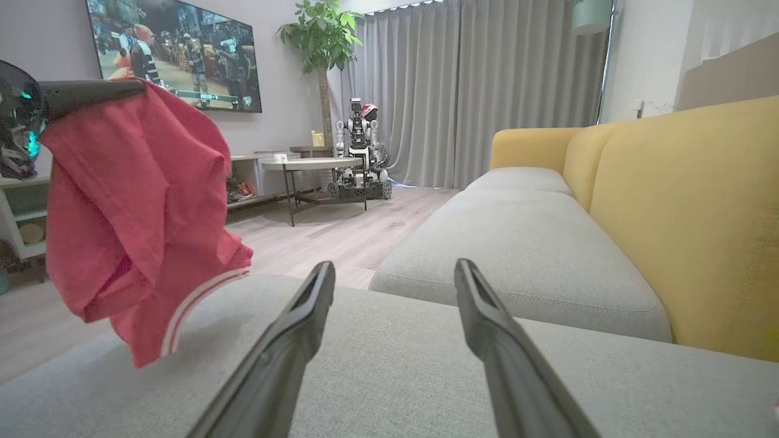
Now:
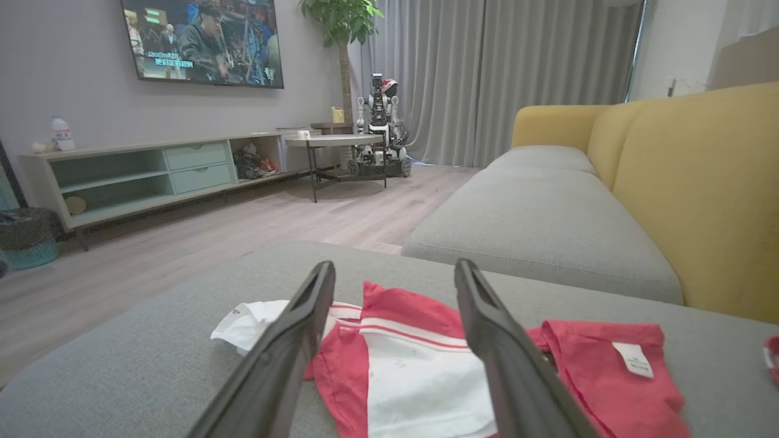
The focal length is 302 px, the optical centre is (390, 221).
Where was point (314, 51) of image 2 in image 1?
[294, 76]
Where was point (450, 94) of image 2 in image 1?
[429, 118]
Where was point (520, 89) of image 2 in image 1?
[496, 114]
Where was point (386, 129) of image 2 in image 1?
[365, 152]
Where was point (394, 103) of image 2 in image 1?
[373, 127]
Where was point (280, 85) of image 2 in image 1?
[258, 109]
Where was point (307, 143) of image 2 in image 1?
[283, 167]
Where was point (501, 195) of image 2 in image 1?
[477, 219]
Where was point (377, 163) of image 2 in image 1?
[358, 185]
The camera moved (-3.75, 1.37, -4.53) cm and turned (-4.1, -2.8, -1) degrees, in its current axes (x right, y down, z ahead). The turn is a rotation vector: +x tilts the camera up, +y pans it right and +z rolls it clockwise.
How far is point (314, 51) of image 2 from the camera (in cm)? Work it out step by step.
Same point in image 1: (294, 76)
Lens distortion: small
With the camera's turn undone = (294, 76) rotated by (4.1, 2.8, 1) degrees = (309, 49)
Shift in x = 309 - 314 = -5 px, too small to triangulate
Estimated depth ≈ 286.4 cm
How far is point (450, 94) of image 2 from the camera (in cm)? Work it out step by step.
Same point in image 1: (429, 118)
Lens distortion: small
With the camera's turn undone = (429, 118) rotated by (4.1, 2.8, 1) degrees = (447, 93)
Shift in x = 447 - 450 = -3 px, too small to triangulate
Estimated depth ≈ 327.2 cm
